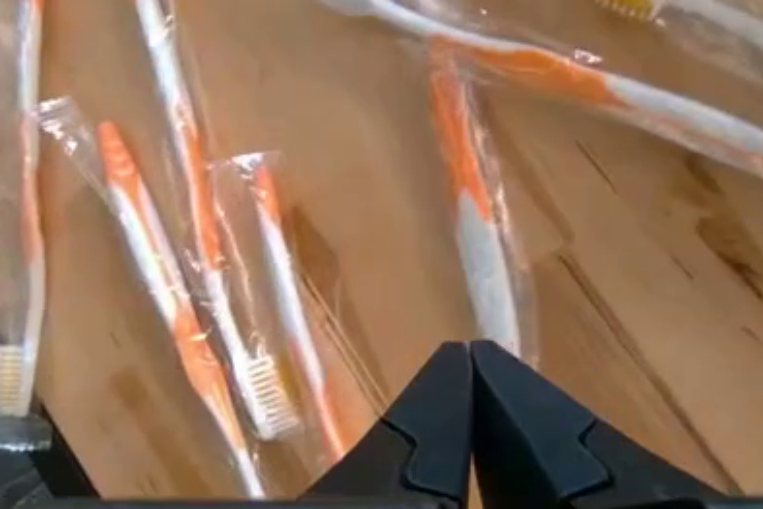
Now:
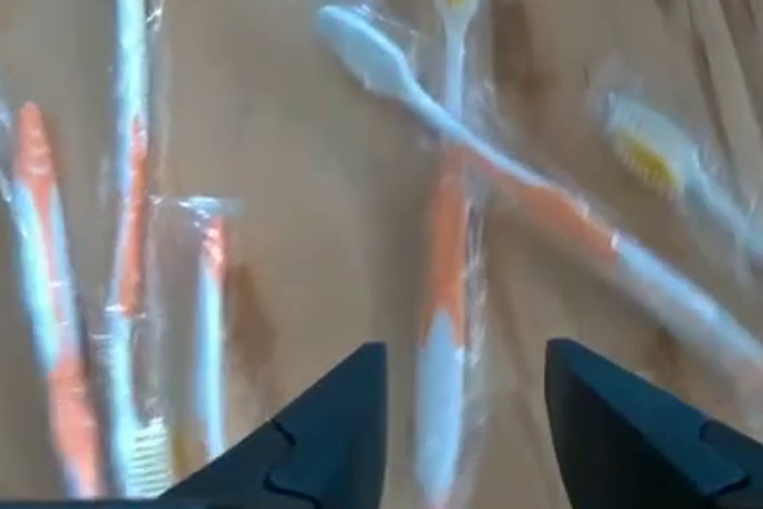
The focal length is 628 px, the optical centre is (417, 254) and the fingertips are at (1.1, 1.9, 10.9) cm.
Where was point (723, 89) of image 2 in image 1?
out of view
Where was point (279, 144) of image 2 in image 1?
[293, 90]
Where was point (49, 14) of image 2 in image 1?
[98, 45]
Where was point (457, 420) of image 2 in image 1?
[507, 285]
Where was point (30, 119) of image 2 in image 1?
[108, 134]
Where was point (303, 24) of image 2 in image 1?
out of view
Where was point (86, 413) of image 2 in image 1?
[206, 355]
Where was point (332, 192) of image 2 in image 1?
[350, 118]
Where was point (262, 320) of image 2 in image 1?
[323, 247]
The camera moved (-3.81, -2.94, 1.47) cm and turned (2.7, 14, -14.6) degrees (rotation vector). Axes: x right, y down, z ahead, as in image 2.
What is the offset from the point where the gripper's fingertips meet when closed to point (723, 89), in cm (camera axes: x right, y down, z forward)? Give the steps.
In image 1: out of view, so can't triangulate
Depth by eye ≈ 18.8 cm
Right of the camera ≈ 9.3 cm
Down from the camera ≈ -5.0 cm
From the fingertips = (right, down, depth) - fingertips = (9.3, -5.0, 18.8) - (1.1, 1.9, 10.9) = (8.2, -6.9, 7.9) cm
Would closing now pinch that exact spot? no
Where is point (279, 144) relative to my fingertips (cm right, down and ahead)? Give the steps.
In image 1: (293, 90)
Lens distortion: small
Without the rotation = (293, 90) rotated by (-2.7, -14, 14.6) degrees = (173, 63)
Shift in x = 173 - 279 = -106 px
Pixels from centre = 173 - 417 = -244 px
Depth = (focal length × move right - pixels from centre × move ahead) / shift = (628 × (-3.81) - (-244) × 1.47) / (-106) = (-2392.68 - (-358.68)) / (-106) = -2034 / (-106) = 19.2 cm
Right of the camera = (x - centre x) × depth / focal length = (279 - 417) × 19.2 / 628 = -4.2 cm
Down from the camera = (y - centre y) × depth / focal length = (144 - 254) × 19.2 / 628 = -3.4 cm
From the fingertips = (right, down, depth) - fingertips = (-4.2, -3.4, 19.2) - (1.1, 1.9, 10.9) = (-5.3, -5.3, 8.3) cm
Would closing now pinch that exact spot? no
